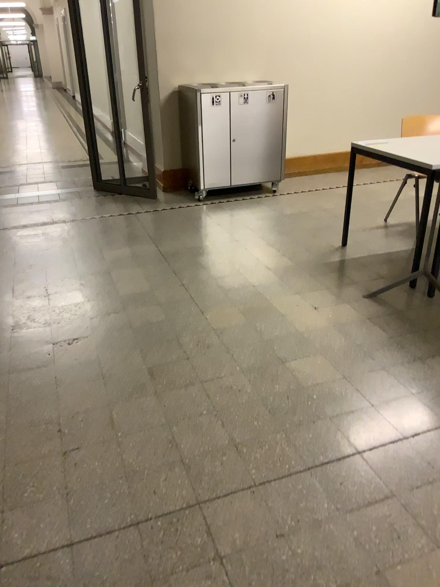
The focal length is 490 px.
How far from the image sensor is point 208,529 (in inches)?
58.6

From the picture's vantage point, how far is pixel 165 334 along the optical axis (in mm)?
2521

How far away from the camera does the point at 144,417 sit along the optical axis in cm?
196

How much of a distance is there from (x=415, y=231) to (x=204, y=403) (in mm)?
1788

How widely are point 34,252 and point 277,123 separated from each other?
256 centimetres

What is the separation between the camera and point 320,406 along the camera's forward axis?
1992 mm

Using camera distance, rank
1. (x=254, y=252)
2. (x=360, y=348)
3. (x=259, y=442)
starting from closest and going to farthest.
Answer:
(x=259, y=442), (x=360, y=348), (x=254, y=252)

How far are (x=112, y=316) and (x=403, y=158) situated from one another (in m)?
1.91

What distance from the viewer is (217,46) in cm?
488

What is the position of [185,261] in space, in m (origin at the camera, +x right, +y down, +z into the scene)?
(-0.23, -0.18, 3.36)

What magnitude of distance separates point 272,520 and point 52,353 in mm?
1377

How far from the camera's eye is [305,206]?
14.8 feet

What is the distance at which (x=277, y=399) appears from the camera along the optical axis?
204 centimetres

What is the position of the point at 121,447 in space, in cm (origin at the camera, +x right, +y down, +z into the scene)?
(-36, 59, 182)

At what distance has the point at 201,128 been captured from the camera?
4.39 m

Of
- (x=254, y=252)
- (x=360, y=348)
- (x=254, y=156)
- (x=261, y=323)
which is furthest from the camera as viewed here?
(x=254, y=156)

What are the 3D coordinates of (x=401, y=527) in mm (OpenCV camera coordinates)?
(549, 725, 1479)

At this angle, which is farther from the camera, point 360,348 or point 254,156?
point 254,156

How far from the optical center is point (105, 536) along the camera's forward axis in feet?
4.86

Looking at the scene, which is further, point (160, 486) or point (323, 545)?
point (160, 486)

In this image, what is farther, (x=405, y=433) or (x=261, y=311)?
(x=261, y=311)

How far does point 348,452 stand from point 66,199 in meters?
3.92

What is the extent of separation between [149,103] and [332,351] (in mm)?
3483
